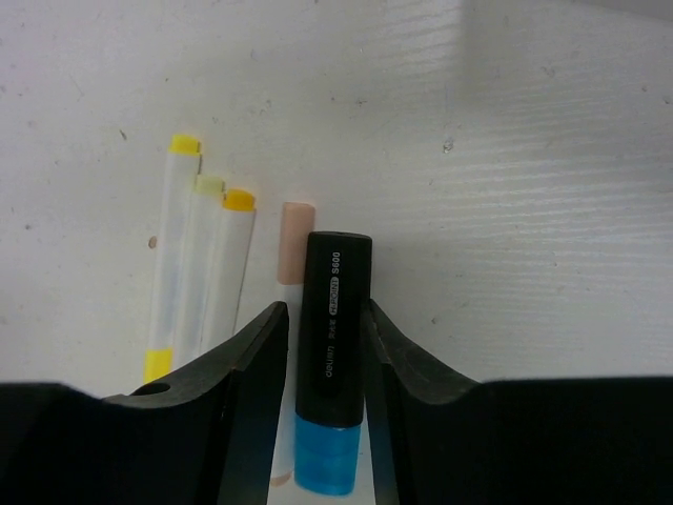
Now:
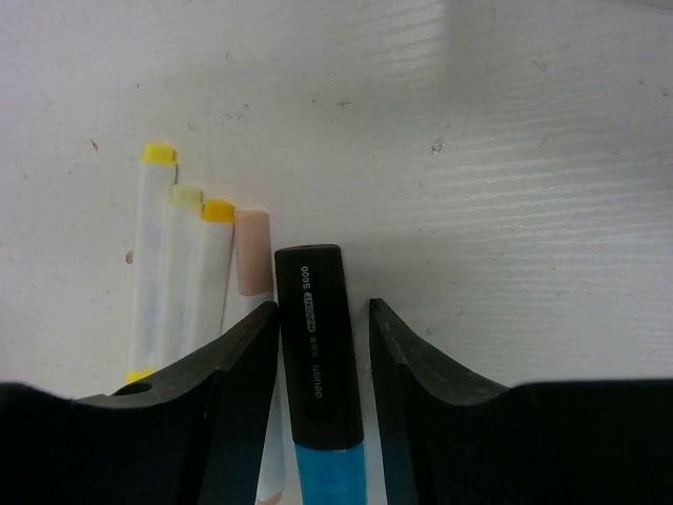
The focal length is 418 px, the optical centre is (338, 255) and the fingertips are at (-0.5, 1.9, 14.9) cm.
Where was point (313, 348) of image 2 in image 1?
[331, 330]
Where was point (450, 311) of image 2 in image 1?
[455, 302]
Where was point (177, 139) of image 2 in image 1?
[202, 131]
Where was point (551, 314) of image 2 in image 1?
[551, 307]
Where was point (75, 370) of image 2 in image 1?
[96, 348]
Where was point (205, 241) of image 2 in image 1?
[226, 229]
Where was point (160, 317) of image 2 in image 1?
[180, 300]
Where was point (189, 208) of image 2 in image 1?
[212, 197]
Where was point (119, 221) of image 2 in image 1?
[144, 208]
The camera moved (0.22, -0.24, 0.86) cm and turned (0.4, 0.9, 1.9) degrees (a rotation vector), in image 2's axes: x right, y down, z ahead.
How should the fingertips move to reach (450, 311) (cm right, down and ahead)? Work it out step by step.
In image 1: (455, 302)
Lens distortion: small
With the camera's turn undone = (455, 302) rotated by (-0.4, -0.9, -1.9) degrees = (450, 301)
Parallax in y = 301 - 311 = -10 px
Pixels from centre = 301 - 255 = 46 px
Depth = (focal length * move down - pixels from centre * move ahead) / parallax = (418 * (-0.24) - 46 * 0.86) / (-10) = (-100.32 - 39.56) / (-10) = -139.88 / (-10) = 14.0 cm
Right of the camera = (x - centre x) * depth / focal length = (450 - 338) * 14.0 / 418 = 3.8 cm
Down from the camera = (y - centre y) * depth / focal length = (311 - 255) * 14.0 / 418 = 1.9 cm
From the fingertips = (right, down, depth) - fingertips = (3.8, 1.9, 14.0) - (-0.5, 1.9, 14.9) = (4.3, 0.0, -0.9) cm
Between the fingers? maybe
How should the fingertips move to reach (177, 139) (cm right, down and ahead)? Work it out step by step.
In image 1: (202, 131)
Lens distortion: small
With the camera's turn undone = (202, 131) rotated by (-0.4, -0.9, -1.9) degrees = (191, 138)
Parallax in x = 191 - 177 = 14 px
Pixels from centre = 191 - 338 = -147 px
Depth = (focal length * move right - pixels from centre * move ahead) / parallax = (418 * 0.22 - (-147) * 0.86) / 14 = (91.96 - (-126.42)) / 14 = 218.38 / 14 = 15.6 cm
Right of the camera = (x - centre x) * depth / focal length = (177 - 338) * 15.6 / 418 = -6.0 cm
Down from the camera = (y - centre y) * depth / focal length = (139 - 255) * 15.6 / 418 = -4.3 cm
From the fingertips = (right, down, depth) - fingertips = (-6.0, -4.3, 15.6) - (-0.5, 1.9, 14.9) = (-5.5, -6.2, 0.7) cm
Between the fingers? no
